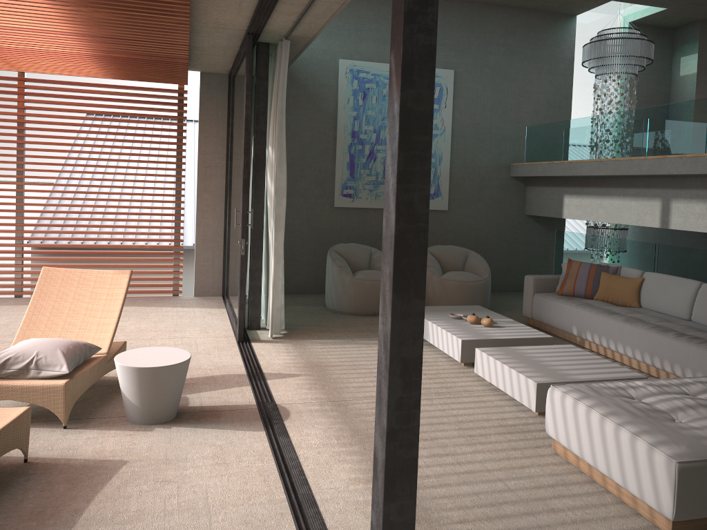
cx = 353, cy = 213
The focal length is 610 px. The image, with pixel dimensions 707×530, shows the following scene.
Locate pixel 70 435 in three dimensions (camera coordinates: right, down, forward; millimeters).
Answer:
(-1685, 1316, 3628)

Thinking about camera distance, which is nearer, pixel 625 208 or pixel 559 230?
pixel 625 208

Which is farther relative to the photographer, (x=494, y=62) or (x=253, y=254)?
(x=494, y=62)

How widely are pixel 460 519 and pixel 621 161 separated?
522 centimetres

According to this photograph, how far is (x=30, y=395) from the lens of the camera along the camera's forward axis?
3.68 m

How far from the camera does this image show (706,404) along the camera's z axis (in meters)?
3.36

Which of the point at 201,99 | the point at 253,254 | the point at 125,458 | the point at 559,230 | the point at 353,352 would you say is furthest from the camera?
the point at 559,230

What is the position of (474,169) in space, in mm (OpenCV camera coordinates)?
(1808, -663, 9104)

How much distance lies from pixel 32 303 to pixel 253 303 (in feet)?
7.32

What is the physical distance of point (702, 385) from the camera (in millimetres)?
3670

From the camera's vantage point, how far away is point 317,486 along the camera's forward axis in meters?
3.08

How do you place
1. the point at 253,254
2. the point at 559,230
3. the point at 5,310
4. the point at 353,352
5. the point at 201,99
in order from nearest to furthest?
the point at 353,352 → the point at 253,254 → the point at 5,310 → the point at 201,99 → the point at 559,230

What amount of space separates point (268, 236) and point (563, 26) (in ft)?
19.7

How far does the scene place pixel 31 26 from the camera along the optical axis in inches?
201

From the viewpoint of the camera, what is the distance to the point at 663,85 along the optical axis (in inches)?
391

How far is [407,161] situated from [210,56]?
556cm

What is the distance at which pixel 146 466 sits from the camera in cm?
326

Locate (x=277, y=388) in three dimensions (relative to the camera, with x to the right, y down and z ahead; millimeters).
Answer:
(-563, 1300, 4546)

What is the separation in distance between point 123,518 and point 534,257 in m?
7.75

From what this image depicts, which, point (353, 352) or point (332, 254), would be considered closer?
point (353, 352)

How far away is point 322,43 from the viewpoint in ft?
27.5

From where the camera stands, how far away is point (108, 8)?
4518mm

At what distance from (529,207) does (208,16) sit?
5.81 meters
